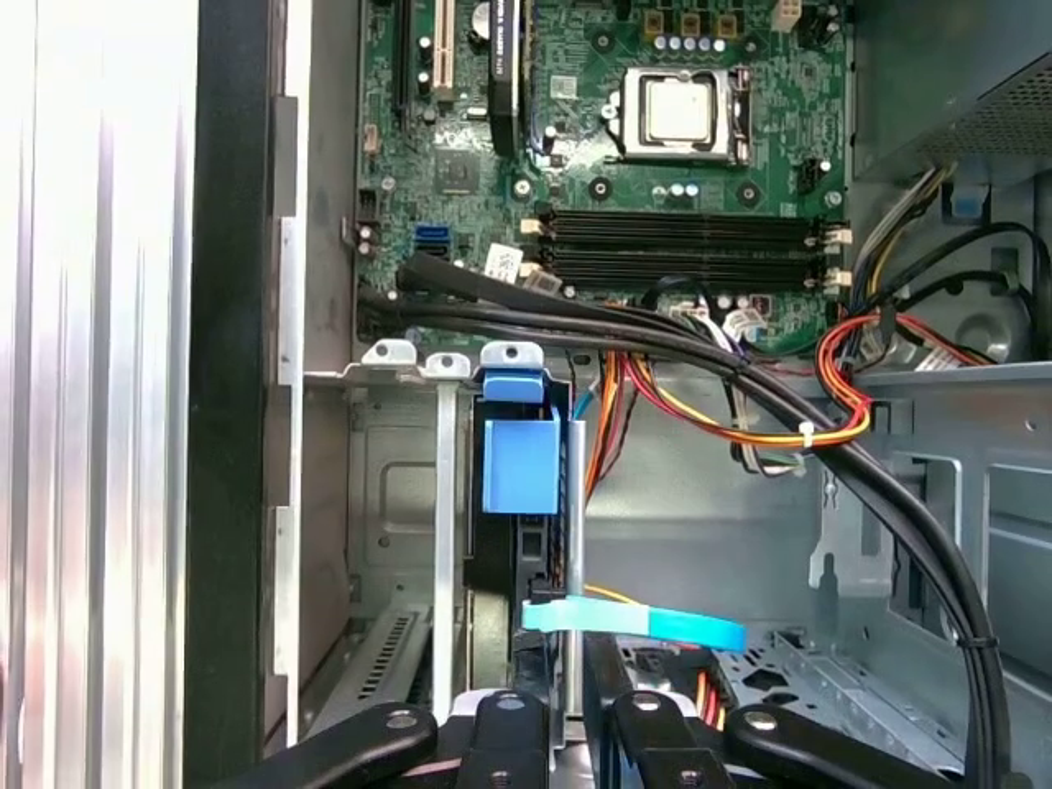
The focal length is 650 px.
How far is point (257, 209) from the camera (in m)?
0.16
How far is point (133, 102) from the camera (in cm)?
33.5
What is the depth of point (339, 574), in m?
0.30
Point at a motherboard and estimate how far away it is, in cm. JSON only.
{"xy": [579, 148], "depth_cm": 32.4}
